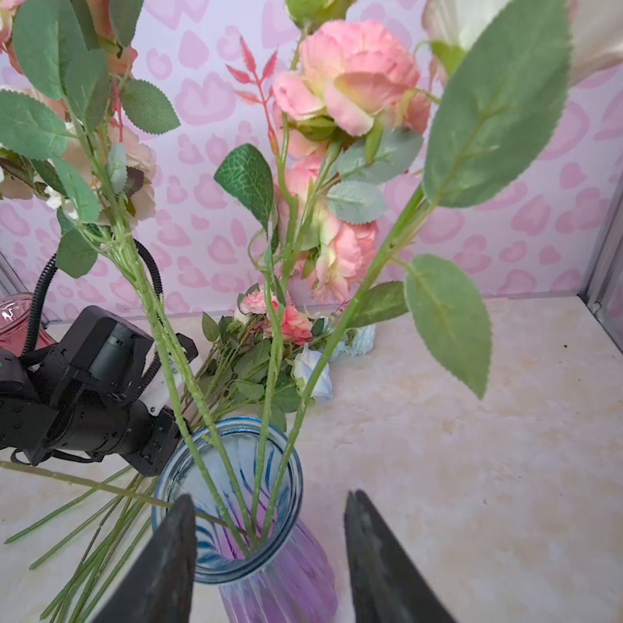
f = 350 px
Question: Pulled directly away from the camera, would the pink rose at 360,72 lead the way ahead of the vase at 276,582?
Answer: no

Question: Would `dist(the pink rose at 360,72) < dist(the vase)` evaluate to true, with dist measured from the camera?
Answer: yes

